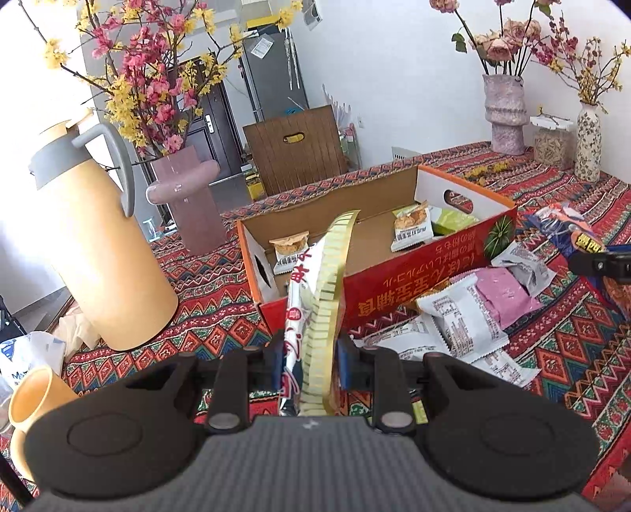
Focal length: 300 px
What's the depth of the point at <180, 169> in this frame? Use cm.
46.4 centimeters

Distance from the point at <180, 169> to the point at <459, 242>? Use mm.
449 millimeters

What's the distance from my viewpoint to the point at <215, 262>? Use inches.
19.3 inches

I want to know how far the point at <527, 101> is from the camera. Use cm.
61.6 centimeters

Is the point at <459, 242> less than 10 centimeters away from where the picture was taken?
nope

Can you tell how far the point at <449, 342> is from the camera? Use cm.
21.7 centimeters

